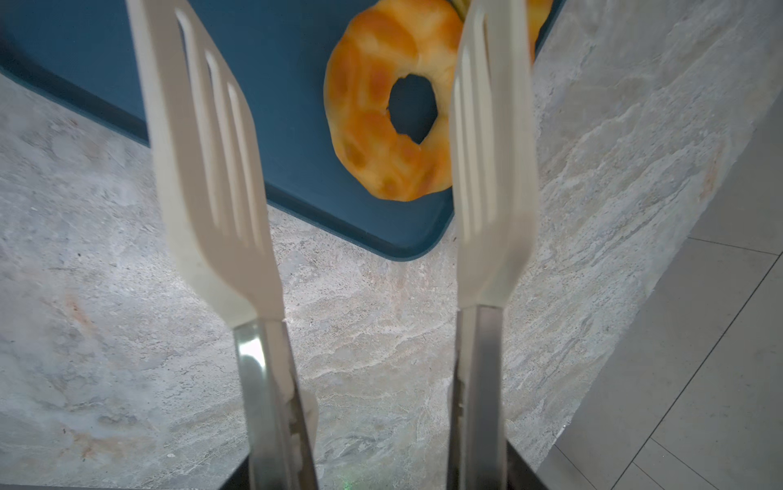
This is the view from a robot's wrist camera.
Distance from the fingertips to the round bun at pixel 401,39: 179 mm.
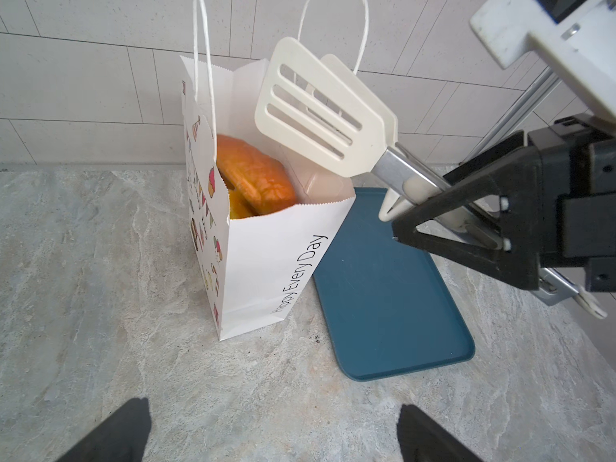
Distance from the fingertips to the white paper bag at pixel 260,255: 163 mm.
